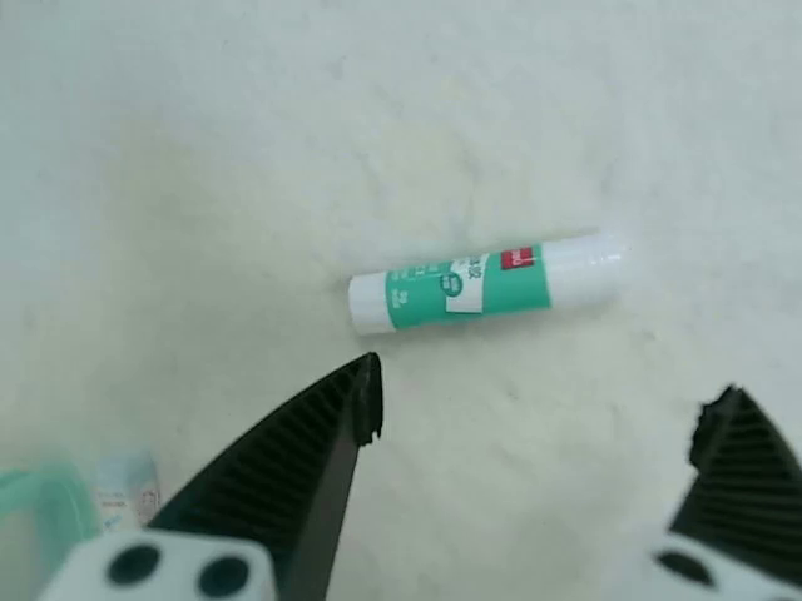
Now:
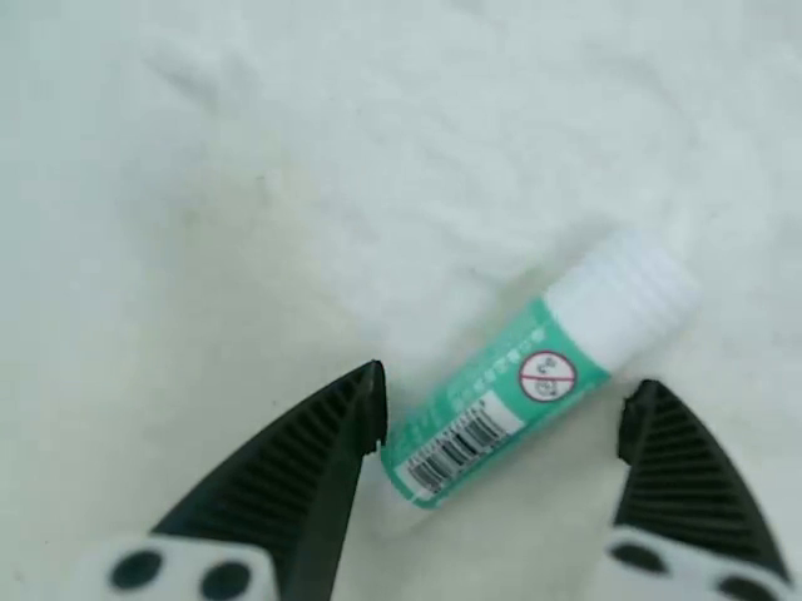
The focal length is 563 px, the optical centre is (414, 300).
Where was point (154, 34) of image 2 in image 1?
out of view
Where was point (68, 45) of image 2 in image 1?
out of view
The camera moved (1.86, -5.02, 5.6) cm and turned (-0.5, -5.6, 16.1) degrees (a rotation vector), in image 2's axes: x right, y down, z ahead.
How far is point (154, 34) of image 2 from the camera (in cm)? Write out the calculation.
Match in image 1: out of view, so can't triangulate
Estimated depth ≈ 14.1 cm
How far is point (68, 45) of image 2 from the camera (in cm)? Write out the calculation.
Match in image 1: out of view, so can't triangulate
Estimated depth ≈ 14.8 cm
